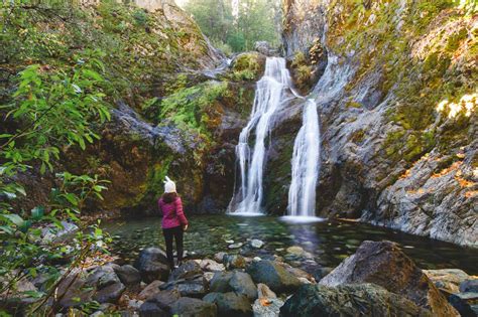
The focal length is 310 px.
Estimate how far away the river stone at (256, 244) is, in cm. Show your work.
Endpoints: (249, 240), (263, 244)
Real size ≈ 37.6 cm
Apparent size = √((263 − 249)² + (244 − 240)²) = 15 px
Depth = focal length × real size / apparent size = 310 × 37.6 / 15 = 777.1 cm
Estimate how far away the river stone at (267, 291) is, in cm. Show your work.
Endpoints: (257, 295), (276, 295)
Real size ≈ 27.8 cm
Apparent size = 276 − 257 = 19 px
Depth = focal length × real size / apparent size = 310 × 27.8 / 19 = 453.6 cm
